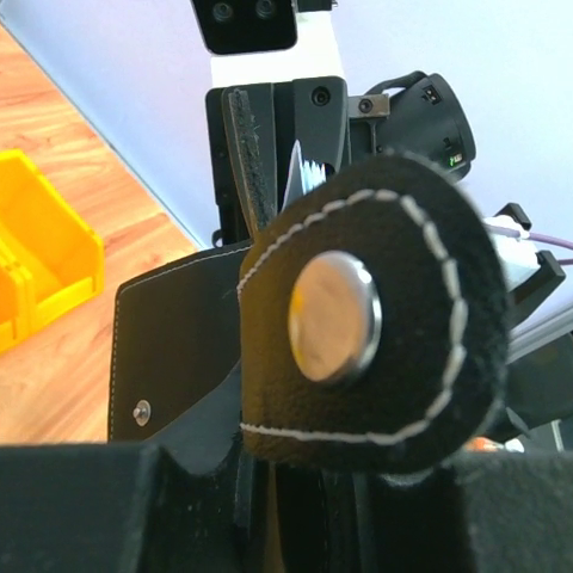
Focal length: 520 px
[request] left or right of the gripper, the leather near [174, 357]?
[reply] Left.
